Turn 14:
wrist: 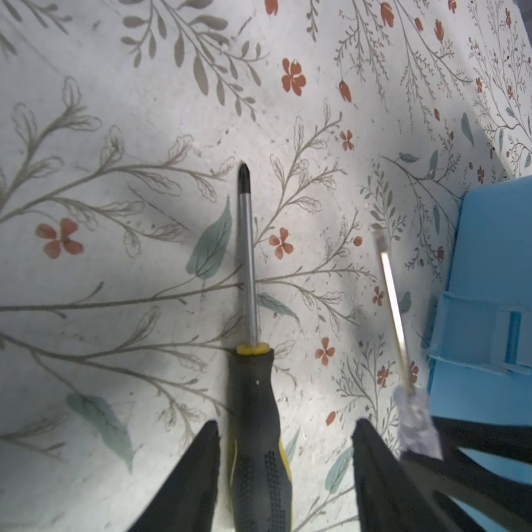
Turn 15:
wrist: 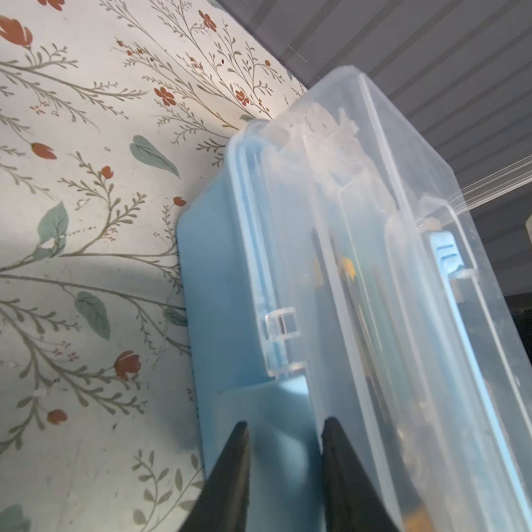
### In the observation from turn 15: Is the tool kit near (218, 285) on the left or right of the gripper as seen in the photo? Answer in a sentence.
That's left.

